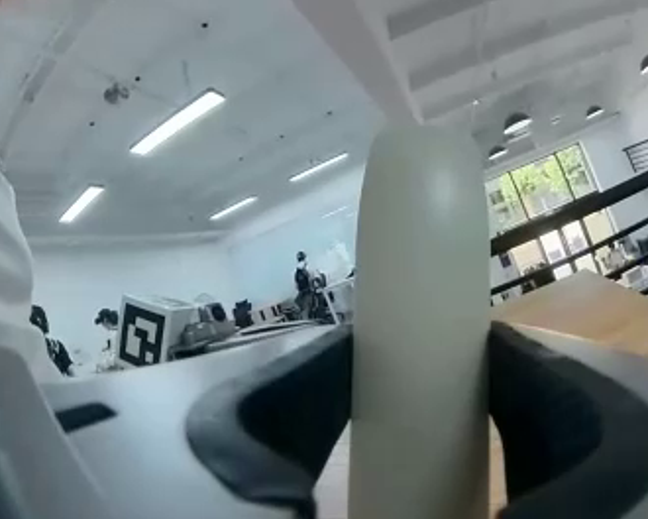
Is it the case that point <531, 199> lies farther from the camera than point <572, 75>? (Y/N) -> Y
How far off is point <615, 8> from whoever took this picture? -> 7.2 ft
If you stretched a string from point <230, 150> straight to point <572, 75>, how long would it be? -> 24.7 ft
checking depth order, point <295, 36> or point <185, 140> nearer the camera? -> point <295, 36>
